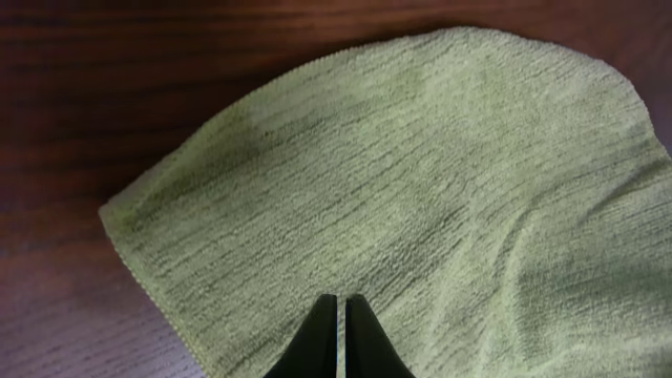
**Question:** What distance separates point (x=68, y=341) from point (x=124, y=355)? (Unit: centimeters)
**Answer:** 1.9 cm

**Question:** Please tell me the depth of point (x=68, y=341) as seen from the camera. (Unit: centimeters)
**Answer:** 12.0 cm

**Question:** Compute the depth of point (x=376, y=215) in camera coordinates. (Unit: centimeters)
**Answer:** 17.4 cm

